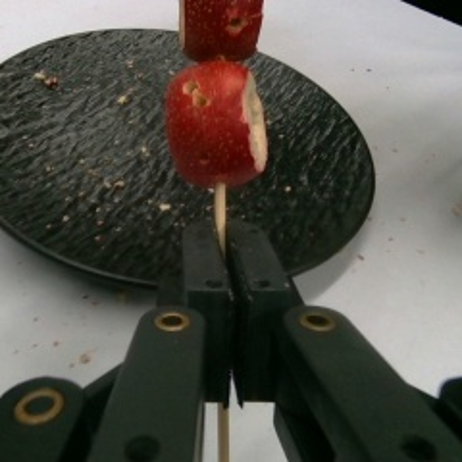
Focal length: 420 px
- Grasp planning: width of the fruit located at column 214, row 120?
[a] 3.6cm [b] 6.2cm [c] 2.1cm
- c
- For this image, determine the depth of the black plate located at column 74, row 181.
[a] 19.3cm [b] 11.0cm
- a
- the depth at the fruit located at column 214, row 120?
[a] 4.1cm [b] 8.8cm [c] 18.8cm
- b
